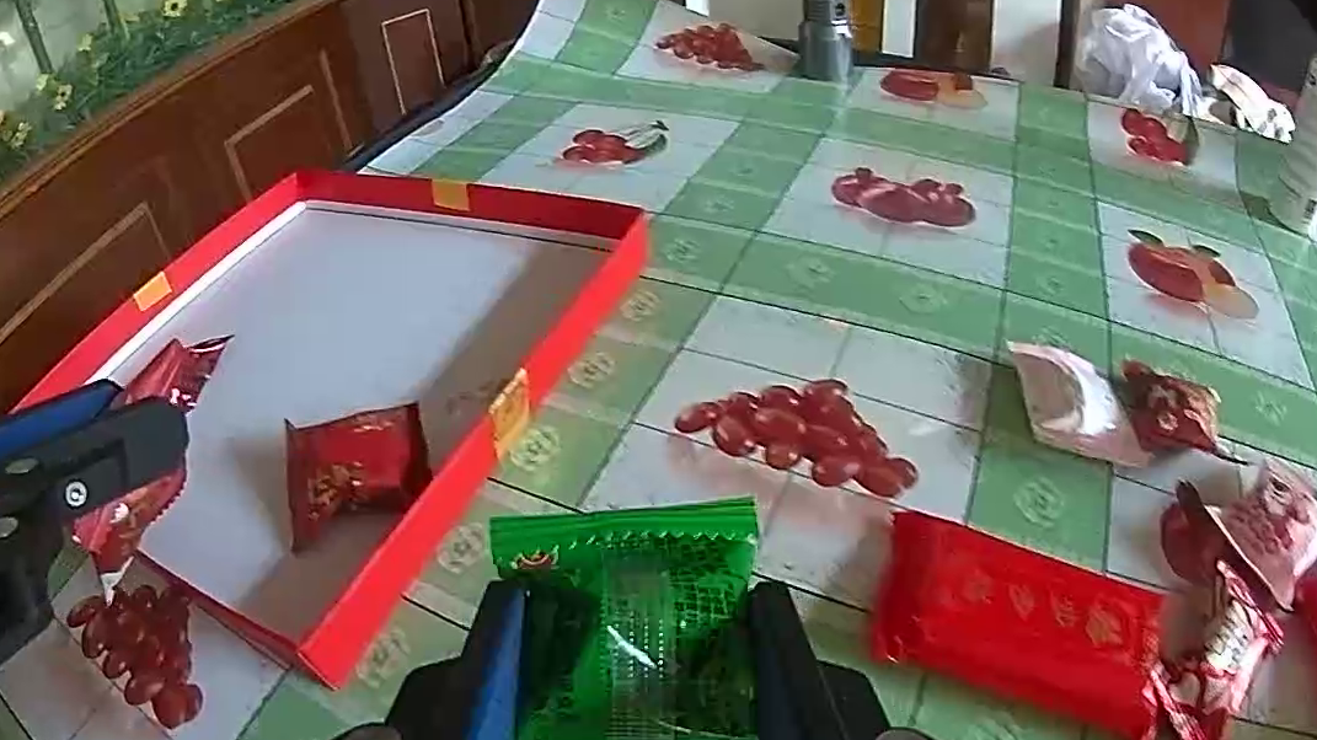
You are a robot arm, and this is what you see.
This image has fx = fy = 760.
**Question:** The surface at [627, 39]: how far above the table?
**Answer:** around 1.8 cm

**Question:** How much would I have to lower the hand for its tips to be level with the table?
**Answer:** around 9.9 cm

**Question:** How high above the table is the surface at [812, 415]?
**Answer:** around 0.0 cm

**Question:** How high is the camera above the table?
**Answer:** around 21.7 cm

